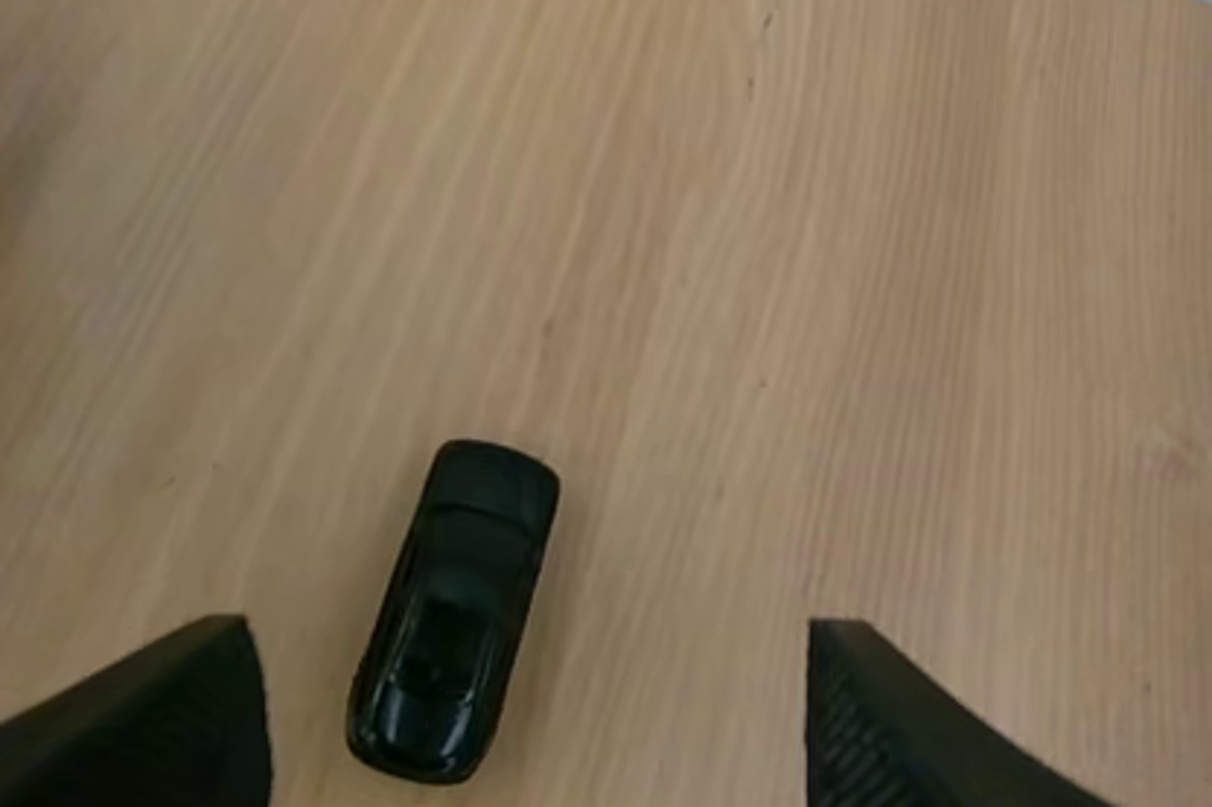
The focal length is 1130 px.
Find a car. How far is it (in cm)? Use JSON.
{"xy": [458, 601], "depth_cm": 21.3}
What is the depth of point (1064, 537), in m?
0.273
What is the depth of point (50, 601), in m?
0.214
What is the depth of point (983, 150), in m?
0.316
